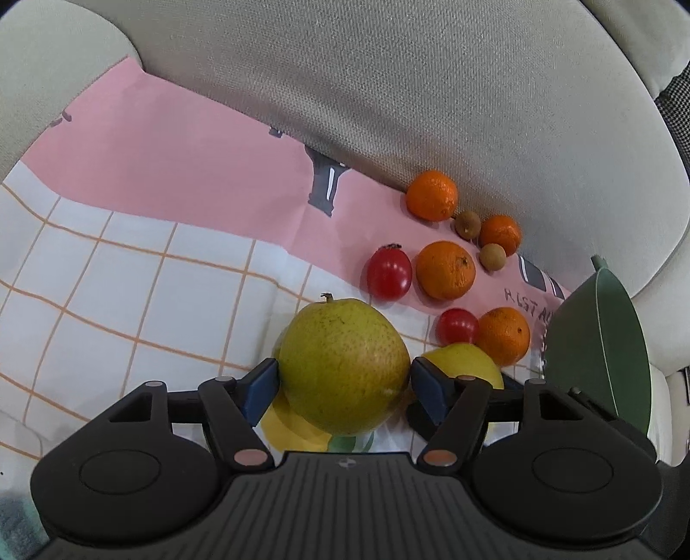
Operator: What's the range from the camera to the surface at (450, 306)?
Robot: 8.9 inches
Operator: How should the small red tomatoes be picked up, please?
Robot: Gently, with a light squeeze.
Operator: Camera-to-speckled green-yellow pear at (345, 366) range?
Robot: 4.5 inches
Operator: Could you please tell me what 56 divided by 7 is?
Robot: 56 divided by 7 is 8.
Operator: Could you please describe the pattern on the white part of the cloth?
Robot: The white part of the cloth has a grid of thin orange-brown lines.
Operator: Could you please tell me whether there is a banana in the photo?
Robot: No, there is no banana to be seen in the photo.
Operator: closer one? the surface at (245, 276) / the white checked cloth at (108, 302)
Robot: the white checked cloth at (108, 302)
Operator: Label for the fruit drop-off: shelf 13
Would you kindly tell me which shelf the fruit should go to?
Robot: The fruit should go to shelf 13.
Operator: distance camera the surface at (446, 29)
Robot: 7.0 inches
